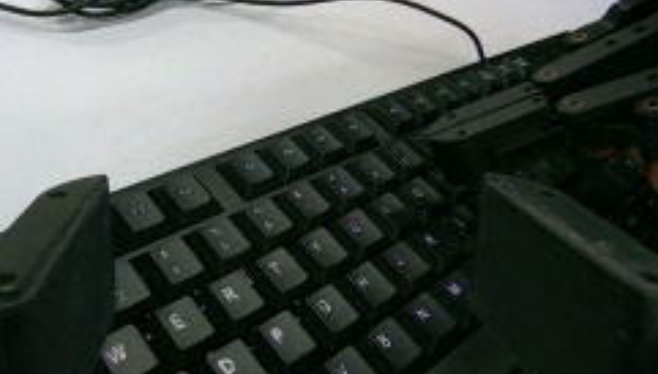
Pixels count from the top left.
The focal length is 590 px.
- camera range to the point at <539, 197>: 10 centimeters
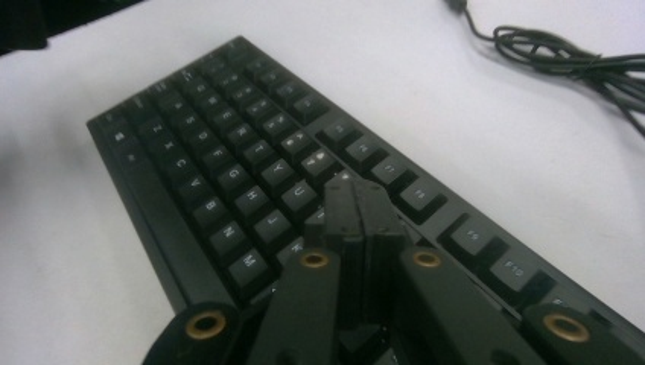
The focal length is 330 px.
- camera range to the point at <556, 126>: 19 centimeters
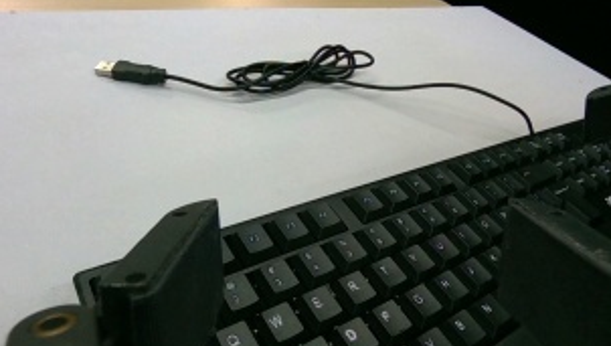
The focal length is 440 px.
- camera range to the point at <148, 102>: 30 centimeters
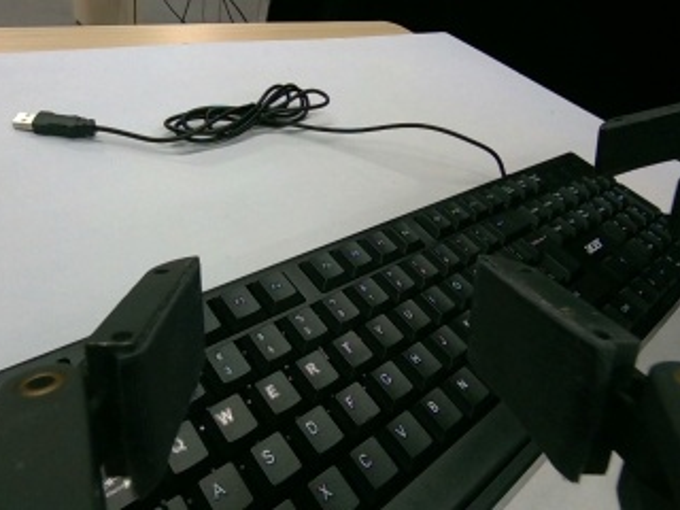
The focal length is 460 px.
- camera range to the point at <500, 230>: 28 centimeters
